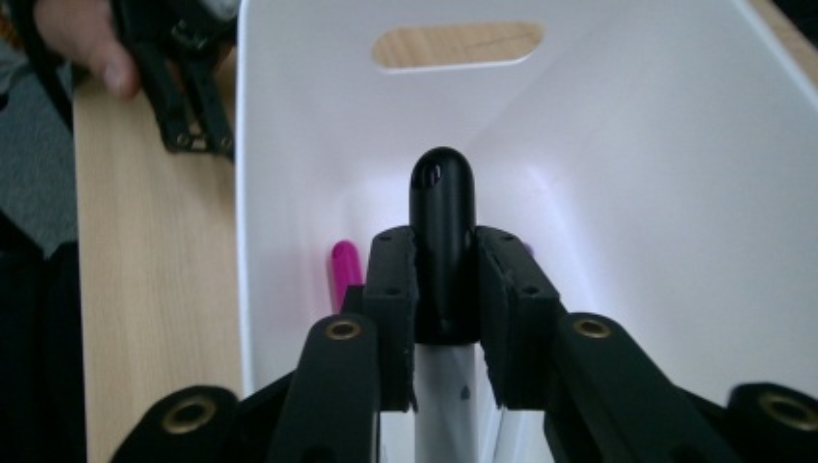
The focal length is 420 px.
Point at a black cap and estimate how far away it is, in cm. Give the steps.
Position in the image: (444, 207)
Opposite edges: (439, 147), (448, 344)
Size in pixels = sqrt((448 - 439)^2 + (344 - 147)^2) = 197 px
Physical size: about 4.7 cm
Distance from the camera = focal length * physical size / size in pixels = 420 * 4.7 / 197 = 10.0 cm
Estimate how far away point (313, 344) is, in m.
0.064
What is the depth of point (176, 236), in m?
0.251
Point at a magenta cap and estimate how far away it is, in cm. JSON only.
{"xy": [344, 271], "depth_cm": 23.1}
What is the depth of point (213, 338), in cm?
23.0
